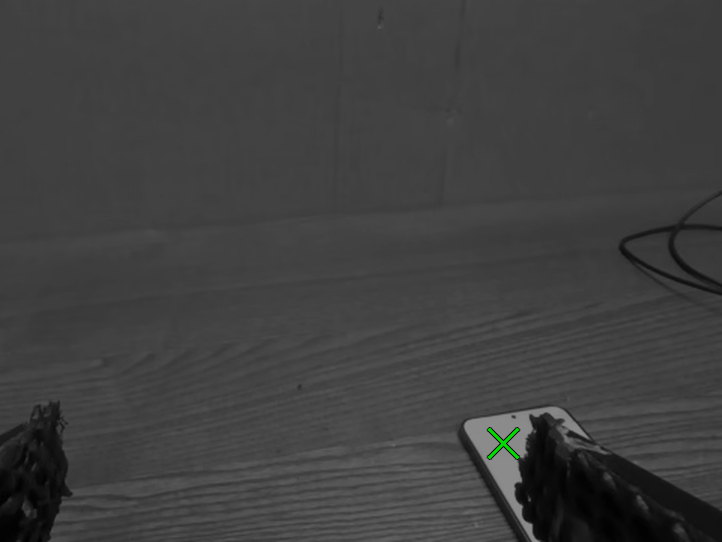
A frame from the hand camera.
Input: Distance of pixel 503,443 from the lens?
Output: It's 30.1cm away.
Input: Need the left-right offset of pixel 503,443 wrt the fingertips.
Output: I'd say 12.6cm to the right.
